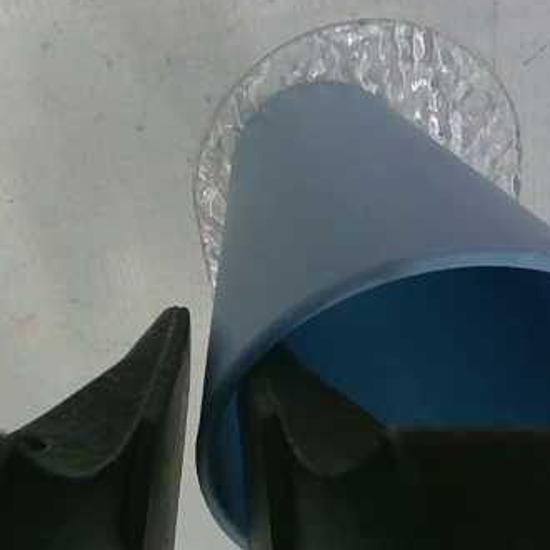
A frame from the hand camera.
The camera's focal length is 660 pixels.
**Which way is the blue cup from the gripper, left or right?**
Right

